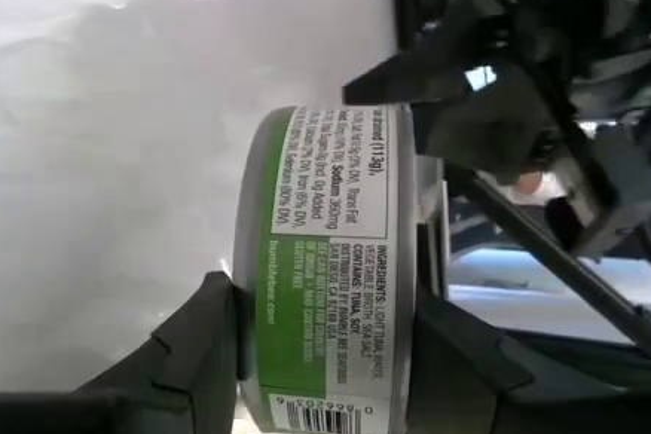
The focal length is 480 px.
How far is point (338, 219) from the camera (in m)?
0.088
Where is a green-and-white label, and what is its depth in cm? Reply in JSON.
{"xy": [326, 298], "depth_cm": 8.6}
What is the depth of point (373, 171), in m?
0.090
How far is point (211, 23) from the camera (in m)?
0.208
